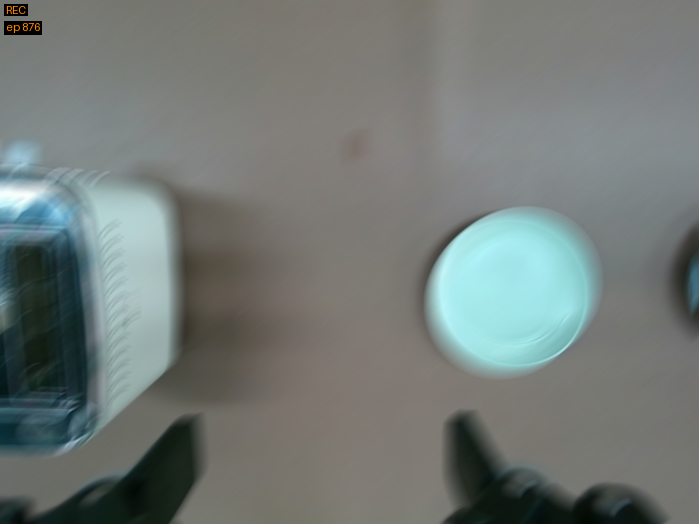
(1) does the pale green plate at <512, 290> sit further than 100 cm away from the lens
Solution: No
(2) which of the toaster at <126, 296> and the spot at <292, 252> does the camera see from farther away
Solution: The spot at <292, 252>
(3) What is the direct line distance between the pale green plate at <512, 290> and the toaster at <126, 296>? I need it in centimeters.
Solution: 43 cm
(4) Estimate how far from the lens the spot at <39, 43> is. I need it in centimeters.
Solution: 49 cm
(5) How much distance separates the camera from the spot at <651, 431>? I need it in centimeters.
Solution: 56 cm
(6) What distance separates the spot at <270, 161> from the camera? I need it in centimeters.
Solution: 51 cm
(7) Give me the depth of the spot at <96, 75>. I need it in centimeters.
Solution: 50 cm
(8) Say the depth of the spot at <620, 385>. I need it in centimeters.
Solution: 55 cm
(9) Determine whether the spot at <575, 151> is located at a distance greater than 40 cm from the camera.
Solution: Yes
